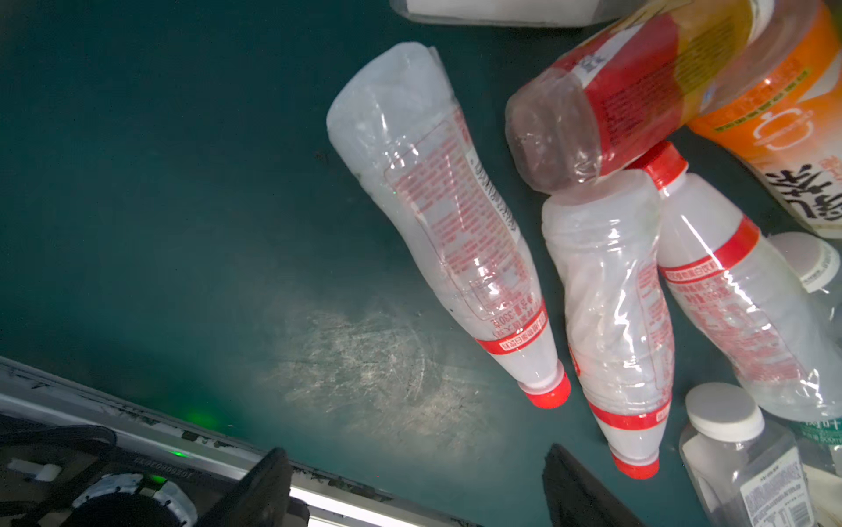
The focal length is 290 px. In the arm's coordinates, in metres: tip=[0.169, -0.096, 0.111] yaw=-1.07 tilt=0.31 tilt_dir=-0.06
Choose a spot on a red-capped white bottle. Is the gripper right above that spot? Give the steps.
Red-capped white bottle: pixel (735, 286)
Spot straight below the gripper: (385, 335)
Offset right in the image ≈ 0.192 m
Offset up in the image ≈ 0.036 m
Image right, in the arm's axes = (cos(yaw), sin(yaw)) = (cos(-1.07), sin(-1.07)) = (0.480, -0.877)
Image up, in the arm's axes = (-sin(yaw), cos(yaw)) = (0.877, 0.480)
Move = offset right · image right + offset up · image up = 0.192 · (0.480, -0.877) + 0.036 · (0.877, 0.480) = (0.124, -0.151) m
Target = tip + move = (0.169, -0.096) + (0.124, -0.151) = (0.293, -0.247) m
Distance to move = √(0.124² + (-0.151)²) = 0.195 m
Lined up (within 0.02 m)? 0.195 ≥ 0.02, so no
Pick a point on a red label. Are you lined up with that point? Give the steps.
Red label: pixel (504, 346)
Spot straight below the gripper: (385, 335)
Offset right in the image ≈ 0.059 m
Offset up in the image ≈ 0.008 m (measured parallel to the ground, though from here the point appears below the landing spot)
Image right, in the arm's axes = (cos(yaw), sin(yaw)) = (cos(-1.07), sin(-1.07)) = (0.480, -0.877)
Image up, in the arm's axes = (-sin(yaw), cos(yaw)) = (0.877, 0.480)
Move = offset right · image right + offset up · image up = 0.059 · (0.480, -0.877) + 0.008 · (0.877, 0.480) = (0.035, -0.048) m
Target = tip + move = (0.169, -0.096) + (0.035, -0.048) = (0.204, -0.144) m
Distance to move = √(0.035² + (-0.048)²) = 0.059 m
Lined up (within 0.02 m)? 0.059 ≥ 0.02, so no
